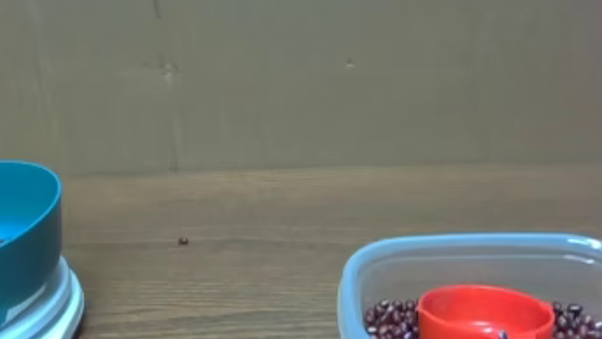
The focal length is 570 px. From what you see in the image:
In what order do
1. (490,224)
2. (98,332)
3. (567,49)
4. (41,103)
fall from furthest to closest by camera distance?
1. (41,103)
2. (567,49)
3. (490,224)
4. (98,332)

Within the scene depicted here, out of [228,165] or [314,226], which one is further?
[228,165]

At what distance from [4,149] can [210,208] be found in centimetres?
28.5

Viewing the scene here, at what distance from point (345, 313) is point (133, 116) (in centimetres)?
41.3

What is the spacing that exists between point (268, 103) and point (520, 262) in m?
0.331

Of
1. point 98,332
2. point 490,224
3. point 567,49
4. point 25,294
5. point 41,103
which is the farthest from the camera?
point 41,103

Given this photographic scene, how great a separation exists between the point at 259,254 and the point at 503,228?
203 mm

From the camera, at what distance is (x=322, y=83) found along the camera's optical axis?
59.6cm

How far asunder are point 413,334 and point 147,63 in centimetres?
40.9

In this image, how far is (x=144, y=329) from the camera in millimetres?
385

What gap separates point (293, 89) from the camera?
0.600 metres

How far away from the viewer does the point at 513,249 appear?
343 millimetres

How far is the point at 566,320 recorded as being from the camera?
0.336 m

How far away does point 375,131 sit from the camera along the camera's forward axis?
24.20 inches

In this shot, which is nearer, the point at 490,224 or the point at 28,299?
the point at 28,299

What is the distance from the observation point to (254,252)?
18.68 inches

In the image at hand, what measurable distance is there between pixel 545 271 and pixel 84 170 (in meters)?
0.497

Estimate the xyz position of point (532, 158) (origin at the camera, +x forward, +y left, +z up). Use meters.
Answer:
(0.619, -0.233, 0.011)

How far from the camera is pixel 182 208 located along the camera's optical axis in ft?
1.821

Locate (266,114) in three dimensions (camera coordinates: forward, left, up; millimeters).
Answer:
(611, 38, 59)

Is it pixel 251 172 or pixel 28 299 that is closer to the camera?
pixel 28 299

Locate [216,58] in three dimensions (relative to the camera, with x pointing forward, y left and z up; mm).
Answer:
(589, 89, 115)

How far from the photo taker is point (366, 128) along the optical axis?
24.13 inches
